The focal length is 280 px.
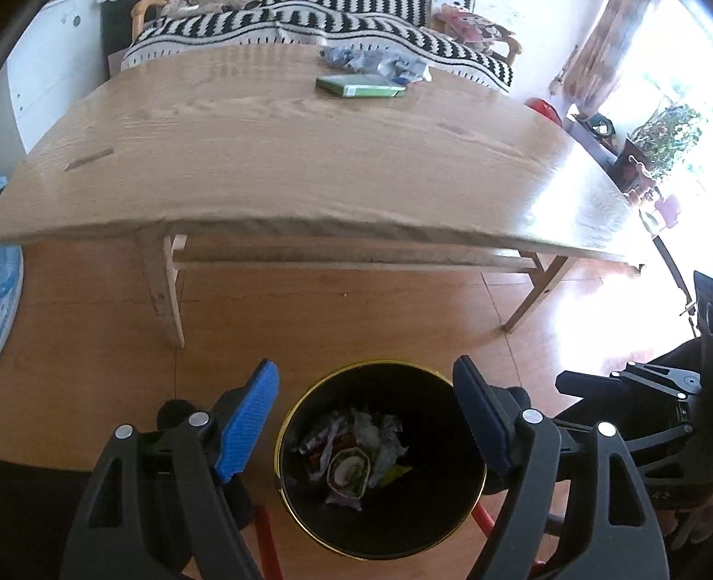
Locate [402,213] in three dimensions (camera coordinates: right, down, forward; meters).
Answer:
(0.029, -0.049, 0.175)

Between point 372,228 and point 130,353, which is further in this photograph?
point 130,353

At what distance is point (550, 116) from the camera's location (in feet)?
5.30

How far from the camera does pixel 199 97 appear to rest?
0.23 meters

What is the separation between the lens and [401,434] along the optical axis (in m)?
0.44

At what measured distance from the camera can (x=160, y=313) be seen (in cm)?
37.4

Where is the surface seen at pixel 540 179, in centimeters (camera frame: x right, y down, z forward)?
(22.3, -13.4, 27.2)

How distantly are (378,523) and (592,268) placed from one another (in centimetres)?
133.9

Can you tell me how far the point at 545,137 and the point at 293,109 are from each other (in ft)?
1.63

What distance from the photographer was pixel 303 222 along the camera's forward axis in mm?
159

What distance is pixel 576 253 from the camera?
8.89 inches

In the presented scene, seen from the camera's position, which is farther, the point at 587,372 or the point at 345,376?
the point at 587,372

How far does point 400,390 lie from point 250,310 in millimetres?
364

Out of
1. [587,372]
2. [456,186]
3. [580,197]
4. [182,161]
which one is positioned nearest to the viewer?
[182,161]

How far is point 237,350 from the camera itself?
526mm

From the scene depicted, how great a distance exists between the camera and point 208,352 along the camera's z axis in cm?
50.9

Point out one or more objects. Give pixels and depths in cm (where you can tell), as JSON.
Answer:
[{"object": "flat green box", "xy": [361, 86], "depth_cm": 25.5}, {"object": "black-and-white striped blanket", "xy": [315, 21]}, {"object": "long wooden table", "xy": [268, 141], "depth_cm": 19.1}]

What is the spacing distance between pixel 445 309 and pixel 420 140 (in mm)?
509
